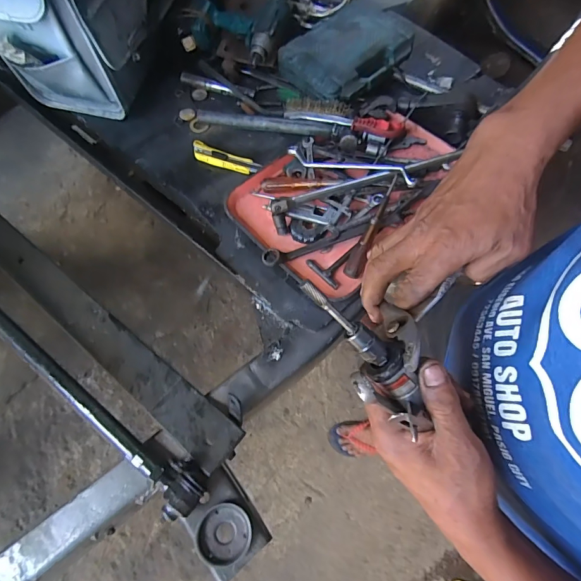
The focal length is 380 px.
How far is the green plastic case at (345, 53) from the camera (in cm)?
78.2
